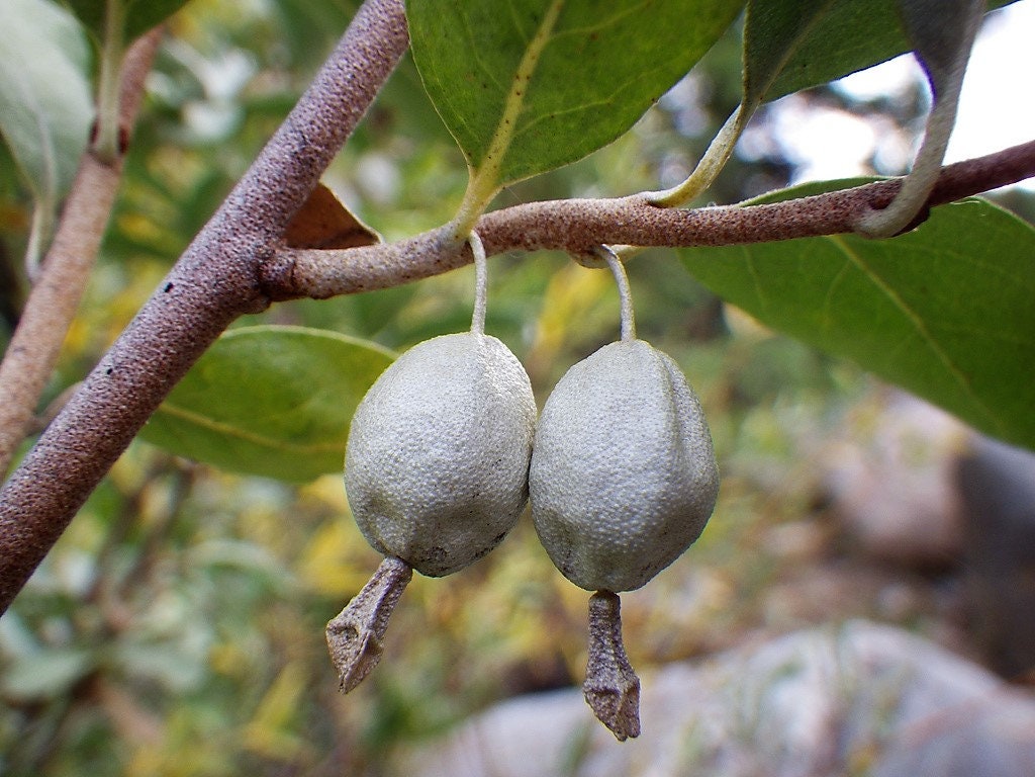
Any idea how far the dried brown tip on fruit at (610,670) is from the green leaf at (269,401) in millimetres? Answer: 31
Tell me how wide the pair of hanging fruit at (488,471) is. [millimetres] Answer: 16
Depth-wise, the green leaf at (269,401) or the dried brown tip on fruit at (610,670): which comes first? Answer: dried brown tip on fruit
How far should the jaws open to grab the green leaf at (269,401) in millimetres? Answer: 10
